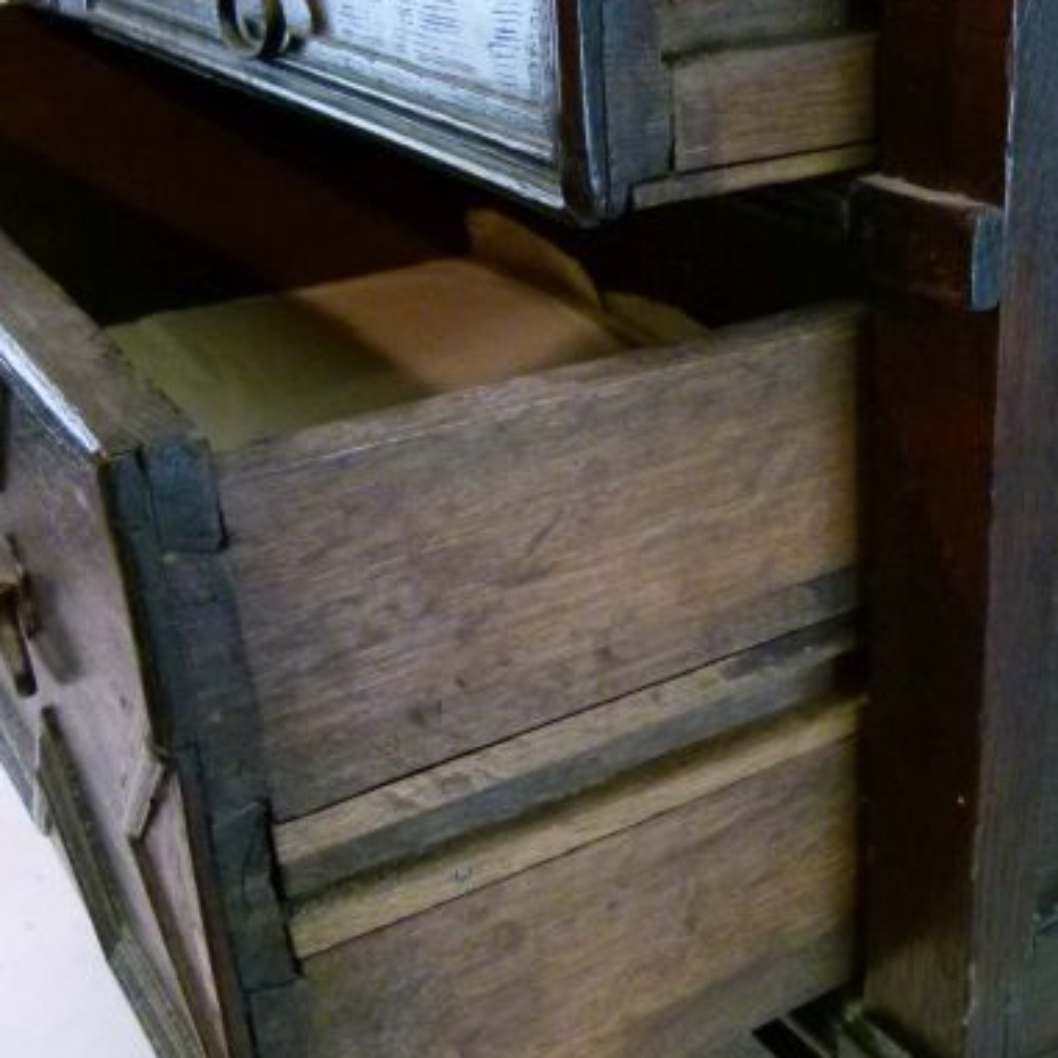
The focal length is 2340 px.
[request] Where along the depth axis is the light colored wooden board near (540,548), counting from the camera?
[reply] 75.9 centimetres
